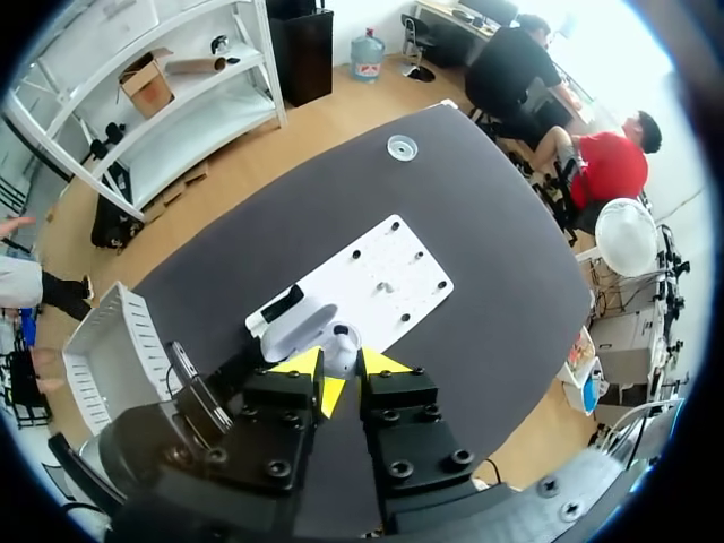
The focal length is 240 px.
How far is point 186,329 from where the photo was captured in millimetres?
326

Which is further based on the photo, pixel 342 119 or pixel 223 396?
pixel 342 119

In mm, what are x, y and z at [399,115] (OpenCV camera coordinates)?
(366, -1053, 1437)

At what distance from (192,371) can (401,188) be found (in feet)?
1.33

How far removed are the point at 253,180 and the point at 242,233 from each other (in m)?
1.04

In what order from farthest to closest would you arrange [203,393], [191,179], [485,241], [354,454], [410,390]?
1. [191,179]
2. [485,241]
3. [354,454]
4. [203,393]
5. [410,390]

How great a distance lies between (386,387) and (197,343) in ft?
1.21

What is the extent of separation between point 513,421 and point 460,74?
2.87 meters

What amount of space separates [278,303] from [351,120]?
4.857 ft

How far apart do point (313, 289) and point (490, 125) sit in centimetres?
190.1

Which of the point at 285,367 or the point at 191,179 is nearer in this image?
the point at 285,367

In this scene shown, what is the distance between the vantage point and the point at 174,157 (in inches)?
43.44

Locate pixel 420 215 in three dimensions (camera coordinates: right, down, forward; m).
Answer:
(0.125, -0.085, 0.398)

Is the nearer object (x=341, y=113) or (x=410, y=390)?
(x=410, y=390)

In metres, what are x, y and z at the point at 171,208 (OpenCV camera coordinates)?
(-1.112, -0.350, 1.176)

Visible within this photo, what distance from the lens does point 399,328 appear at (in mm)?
342

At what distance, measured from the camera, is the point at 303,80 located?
1224mm

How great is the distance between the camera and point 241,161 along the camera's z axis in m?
1.27

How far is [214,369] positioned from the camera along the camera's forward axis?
313 mm

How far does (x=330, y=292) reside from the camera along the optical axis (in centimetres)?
35.0

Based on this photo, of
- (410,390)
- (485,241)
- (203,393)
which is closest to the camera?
(410,390)

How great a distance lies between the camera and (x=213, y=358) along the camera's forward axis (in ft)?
1.04

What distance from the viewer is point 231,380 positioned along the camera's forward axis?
12.5 cm
